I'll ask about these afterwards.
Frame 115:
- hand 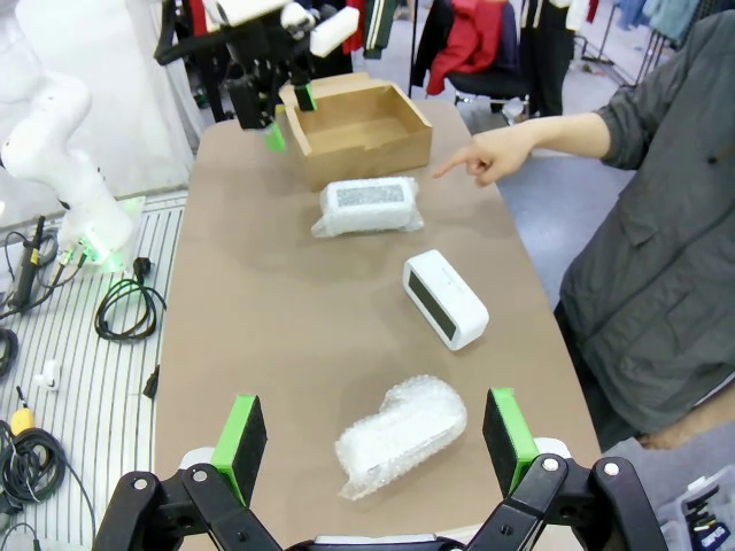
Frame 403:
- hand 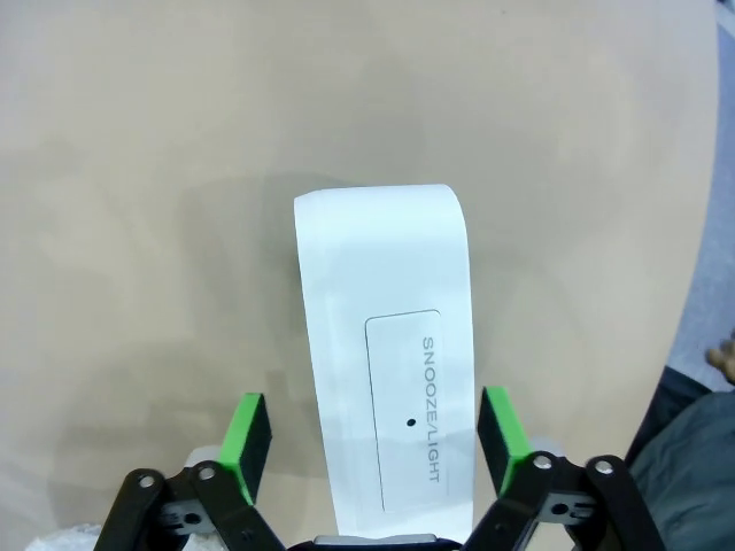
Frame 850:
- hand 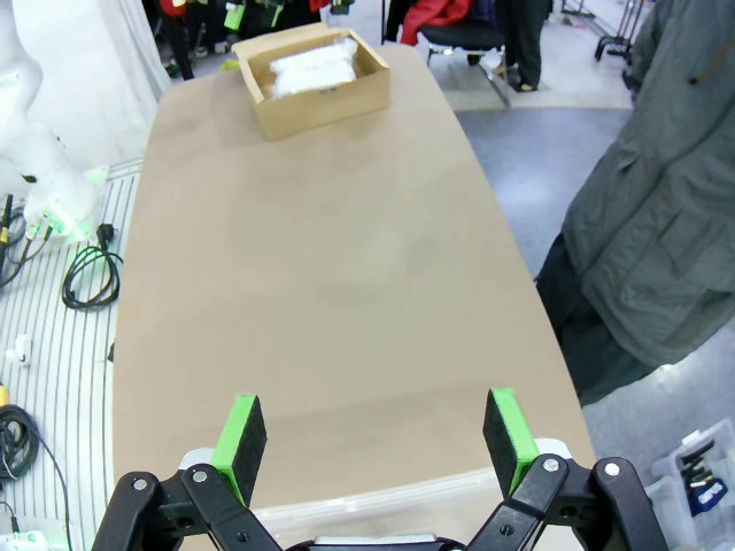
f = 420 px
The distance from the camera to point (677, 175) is 40.8 cm.
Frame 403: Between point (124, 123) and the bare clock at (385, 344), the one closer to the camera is the bare clock at (385, 344).
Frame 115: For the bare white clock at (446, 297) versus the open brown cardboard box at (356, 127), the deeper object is the open brown cardboard box.
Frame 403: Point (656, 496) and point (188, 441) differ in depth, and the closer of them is point (188, 441).
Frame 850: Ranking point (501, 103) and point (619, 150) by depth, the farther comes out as point (501, 103).
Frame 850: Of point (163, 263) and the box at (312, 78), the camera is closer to point (163, 263).
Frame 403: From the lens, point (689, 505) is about 24.0 cm away.
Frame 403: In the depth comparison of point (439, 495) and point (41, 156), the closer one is point (439, 495).
